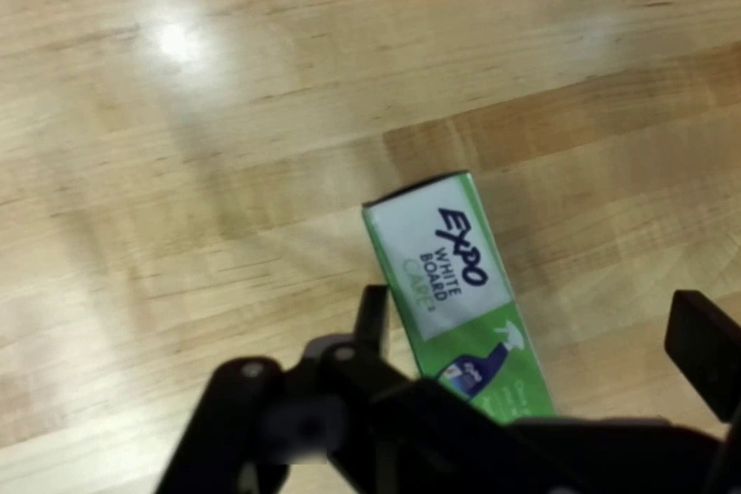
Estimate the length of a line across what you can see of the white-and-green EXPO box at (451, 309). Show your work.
Actual size ≈ 3.4 cm
Endpoints: (405, 326), (512, 288)
Apparent size = √((512 - 405)² + (326 - 288)²) = 114 px
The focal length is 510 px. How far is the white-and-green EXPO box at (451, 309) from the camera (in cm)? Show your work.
Distance from the camera = focal length · actual size / apparent size = 510 · 3.4 / 114 = 15.2 cm
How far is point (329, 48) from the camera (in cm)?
21.2
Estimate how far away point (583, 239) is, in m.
0.221
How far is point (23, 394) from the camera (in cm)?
20.0
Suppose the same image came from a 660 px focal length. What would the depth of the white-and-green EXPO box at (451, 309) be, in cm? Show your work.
Distance from the camera = focal length · actual size / apparent size = 660 · 3.4 / 114 = 19.7 cm
